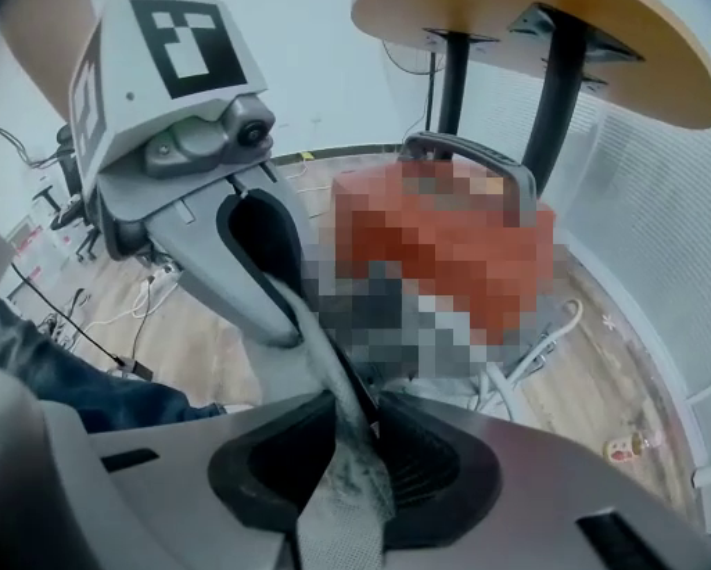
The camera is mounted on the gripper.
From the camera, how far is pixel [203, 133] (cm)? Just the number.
7.3
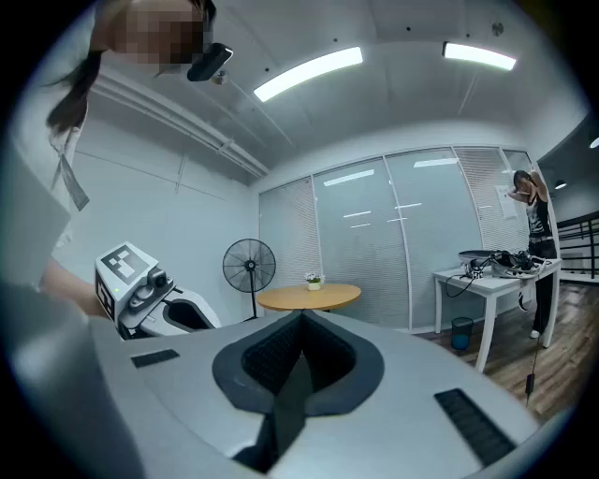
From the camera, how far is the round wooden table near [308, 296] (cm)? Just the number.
118.3
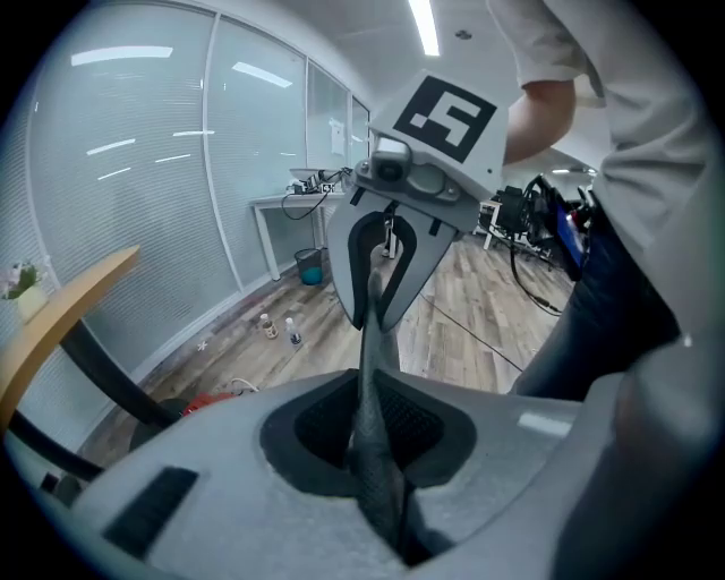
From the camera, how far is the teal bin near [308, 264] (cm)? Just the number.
144.6
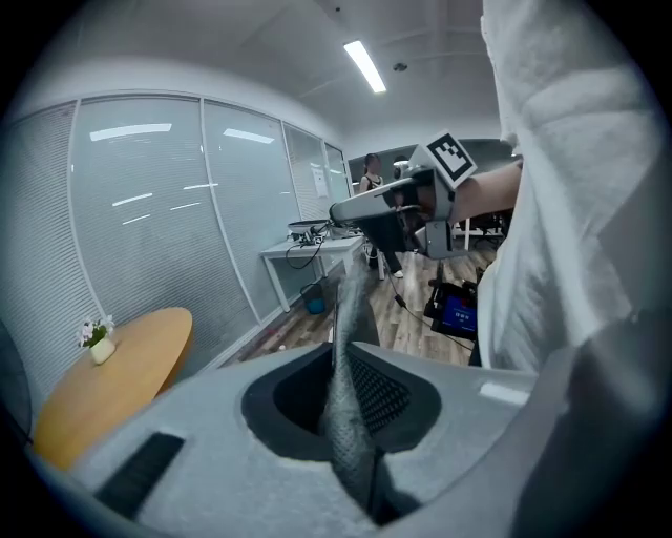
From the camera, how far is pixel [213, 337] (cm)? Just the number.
110.4
